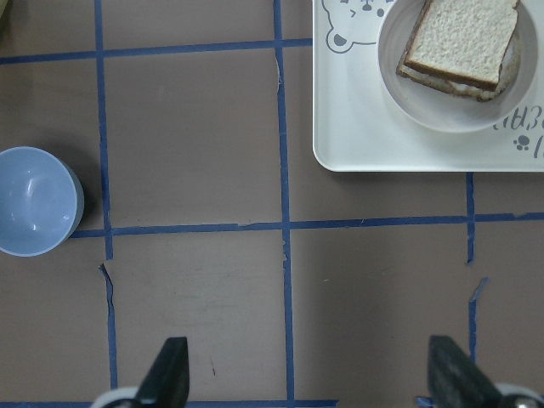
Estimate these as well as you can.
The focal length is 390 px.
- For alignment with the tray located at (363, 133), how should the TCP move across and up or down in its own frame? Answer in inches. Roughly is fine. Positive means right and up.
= [4, 4]
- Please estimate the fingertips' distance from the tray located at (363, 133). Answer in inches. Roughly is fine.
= 16
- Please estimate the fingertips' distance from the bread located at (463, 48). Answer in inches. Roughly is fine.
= 18
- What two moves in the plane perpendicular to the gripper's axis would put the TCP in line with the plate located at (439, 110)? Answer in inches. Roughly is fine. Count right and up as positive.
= [8, 5]
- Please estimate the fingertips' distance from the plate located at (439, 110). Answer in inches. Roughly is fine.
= 17
